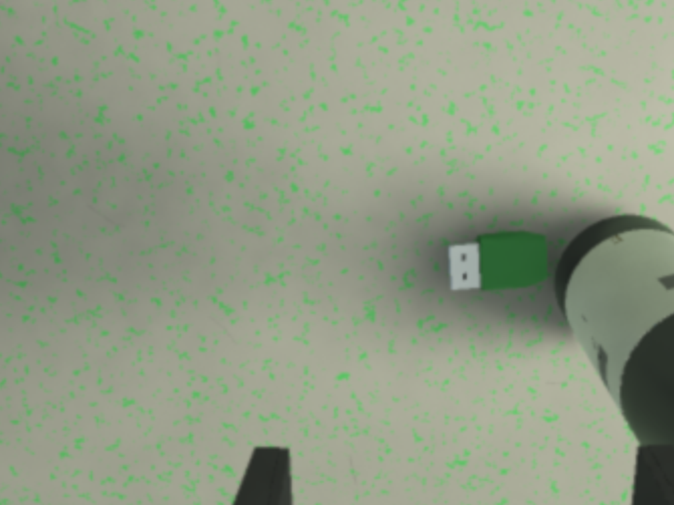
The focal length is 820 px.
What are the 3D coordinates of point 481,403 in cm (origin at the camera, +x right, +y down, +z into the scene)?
(4.8, 5.0, 26.9)

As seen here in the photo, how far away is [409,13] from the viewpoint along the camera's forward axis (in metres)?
0.23

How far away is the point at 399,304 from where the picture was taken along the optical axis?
0.847 feet

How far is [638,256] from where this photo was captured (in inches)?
8.50

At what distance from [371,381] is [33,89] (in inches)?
5.34

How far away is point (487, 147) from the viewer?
0.791 feet

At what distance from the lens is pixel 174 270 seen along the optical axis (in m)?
0.26

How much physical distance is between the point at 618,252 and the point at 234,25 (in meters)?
0.12

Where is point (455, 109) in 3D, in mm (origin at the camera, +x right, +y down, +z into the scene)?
(34, -41, 237)

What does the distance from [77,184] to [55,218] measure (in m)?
0.01

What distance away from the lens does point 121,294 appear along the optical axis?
25.9 centimetres

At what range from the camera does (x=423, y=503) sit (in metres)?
0.28

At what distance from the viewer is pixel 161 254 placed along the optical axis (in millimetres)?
254
